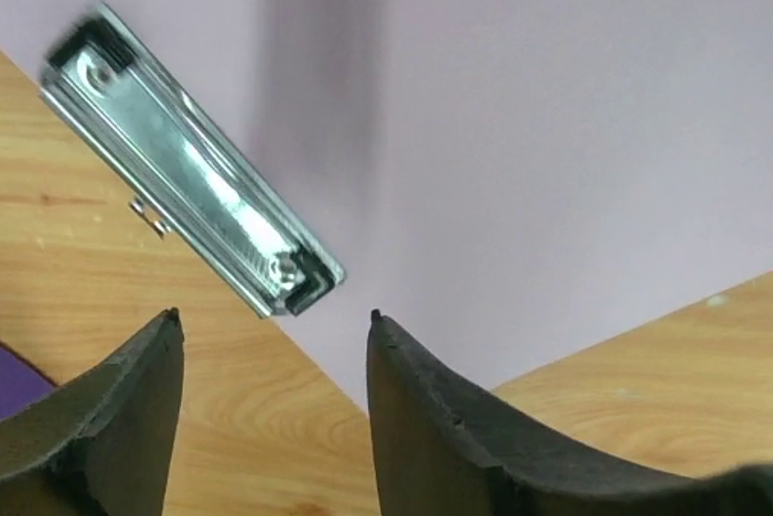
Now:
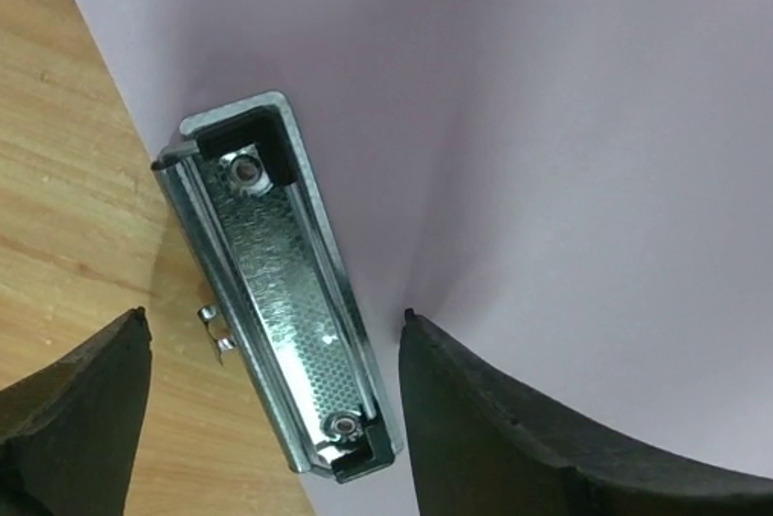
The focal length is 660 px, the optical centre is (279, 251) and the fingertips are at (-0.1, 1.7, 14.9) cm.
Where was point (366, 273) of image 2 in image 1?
[220, 113]
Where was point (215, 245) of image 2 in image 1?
[108, 142]
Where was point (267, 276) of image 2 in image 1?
[162, 153]
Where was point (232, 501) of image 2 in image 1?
[244, 368]
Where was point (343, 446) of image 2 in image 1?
[291, 286]
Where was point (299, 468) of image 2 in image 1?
[266, 314]
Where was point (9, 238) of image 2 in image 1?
out of view
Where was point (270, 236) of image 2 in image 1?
[146, 118]
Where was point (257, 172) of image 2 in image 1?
[110, 69]
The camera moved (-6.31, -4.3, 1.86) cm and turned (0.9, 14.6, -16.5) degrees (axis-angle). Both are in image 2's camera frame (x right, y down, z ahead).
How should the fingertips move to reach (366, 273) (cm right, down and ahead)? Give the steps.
Match in image 1: (220, 113)
Lens distortion: small
With the camera's turn undone = (220, 113) rotated by (-0.9, -14.6, 16.5) degrees = (89, 81)
Shift in x = 89 - 366 = -277 px
Pixels from centre = 89 - 279 = -190 px
Depth = (focal length · move right - pixels from centre · move ahead) / shift = (660 · (-6.31) - (-190) · 1.86) / (-277) = (-4164.6 - (-353.4)) / (-277) = -3811.2 / (-277) = 13.8 cm
Right of the camera = (x - centre x) · depth / focal length = (366 - 279) · 13.8 / 660 = 1.8 cm
Down from the camera = (y - centre y) · depth / focal length = (273 - 251) · 13.8 / 660 = 0.5 cm
From the fingertips = (right, down, depth) - fingertips = (1.8, 0.5, 13.8) - (-0.1, 1.7, 14.9) = (1.9, -1.2, -1.1) cm
Would the fingertips close on that exact spot? maybe
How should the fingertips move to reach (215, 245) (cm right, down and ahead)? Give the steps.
Match in image 1: (108, 142)
Lens distortion: small
With the camera's turn undone = (108, 142) rotated by (-0.9, -14.6, 16.5) degrees = (-43, 68)
Shift in x = -43 - 215 = -258 px
Pixels from centre = -43 - 279 = -322 px
Depth = (focal length · move right - pixels from centre · move ahead) / shift = (660 · (-6.31) - (-322) · 1.86) / (-258) = (-4164.6 - (-598.92)) / (-258) = -3565.68 / (-258) = 13.8 cm
Right of the camera = (x - centre x) · depth / focal length = (215 - 279) · 13.8 / 660 = -1.3 cm
Down from the camera = (y - centre y) · depth / focal length = (245 - 251) · 13.8 / 660 = -0.1 cm
From the fingertips = (right, down, depth) - fingertips = (-1.3, -0.1, 13.8) - (-0.1, 1.7, 14.9) = (-1.2, -1.8, -1.1) cm
Would the fingertips close on that exact spot? no
